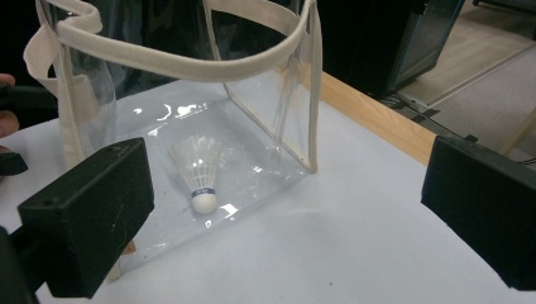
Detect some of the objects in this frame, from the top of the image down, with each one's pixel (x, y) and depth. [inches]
clear plastic tote bag: [221, 95], 18.3 in
white shuttlecock: [196, 158], 14.1 in

